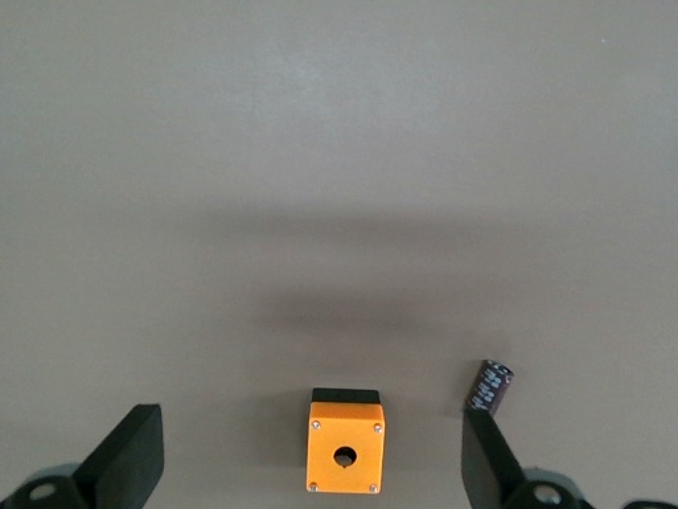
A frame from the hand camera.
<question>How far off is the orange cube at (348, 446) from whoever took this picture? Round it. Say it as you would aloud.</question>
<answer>nineteen inches</answer>
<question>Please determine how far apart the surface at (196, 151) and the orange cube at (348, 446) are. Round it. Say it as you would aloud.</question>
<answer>twelve inches</answer>
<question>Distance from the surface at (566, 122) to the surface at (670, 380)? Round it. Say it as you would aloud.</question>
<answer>twelve inches</answer>
